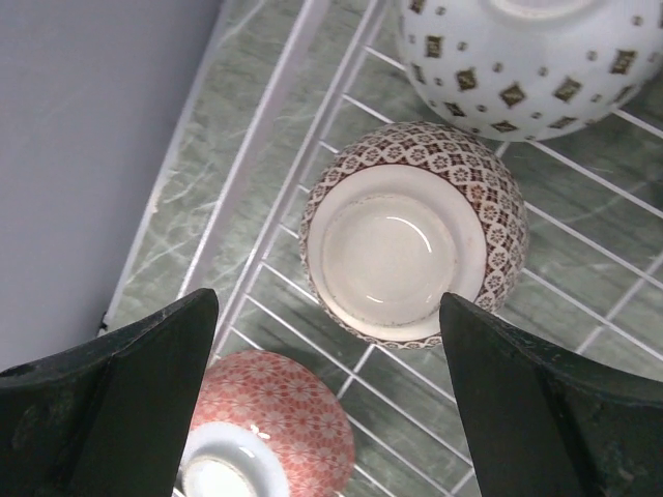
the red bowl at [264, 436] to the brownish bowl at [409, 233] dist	139 mm
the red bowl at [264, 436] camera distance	220 mm
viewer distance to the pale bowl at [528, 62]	147 mm
